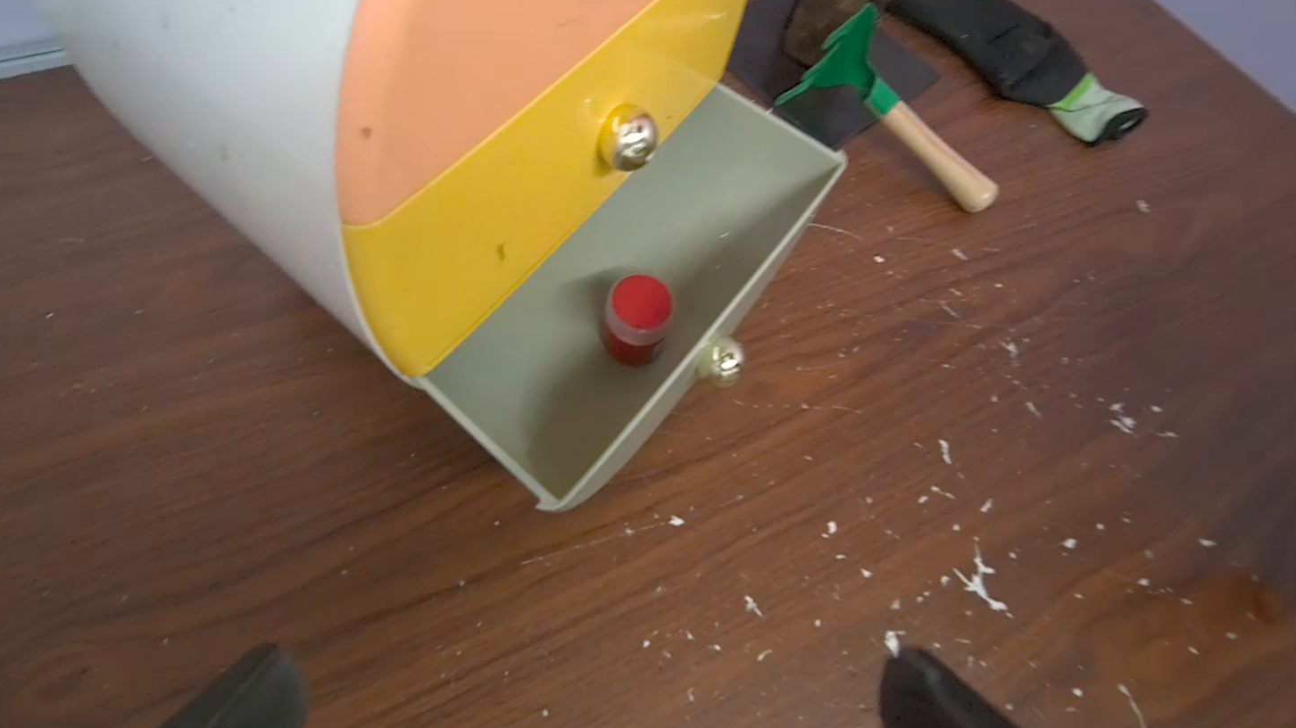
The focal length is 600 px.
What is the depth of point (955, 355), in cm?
36.7
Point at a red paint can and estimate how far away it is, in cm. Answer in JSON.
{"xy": [643, 303], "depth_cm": 29.8}
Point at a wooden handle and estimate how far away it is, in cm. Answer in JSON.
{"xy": [969, 185], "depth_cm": 41.2}
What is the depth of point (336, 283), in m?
0.174
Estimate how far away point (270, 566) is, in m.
0.276
